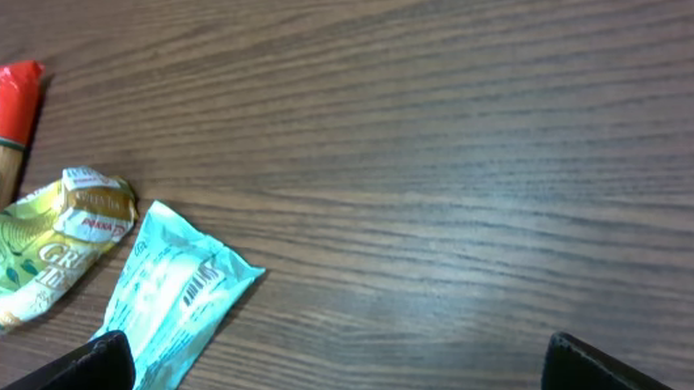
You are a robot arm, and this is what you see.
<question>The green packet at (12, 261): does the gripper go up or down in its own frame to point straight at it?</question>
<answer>Move the gripper down.</answer>
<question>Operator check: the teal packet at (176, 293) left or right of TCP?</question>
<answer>I'm going with left.</answer>
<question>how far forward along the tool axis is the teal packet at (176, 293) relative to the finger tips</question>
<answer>0.119 m forward.</answer>
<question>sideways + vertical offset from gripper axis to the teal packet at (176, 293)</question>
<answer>It's 0.089 m left and 0.074 m down.</answer>
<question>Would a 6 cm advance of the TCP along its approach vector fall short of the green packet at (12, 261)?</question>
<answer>yes</answer>
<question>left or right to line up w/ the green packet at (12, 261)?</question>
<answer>Left, judging by the image.</answer>
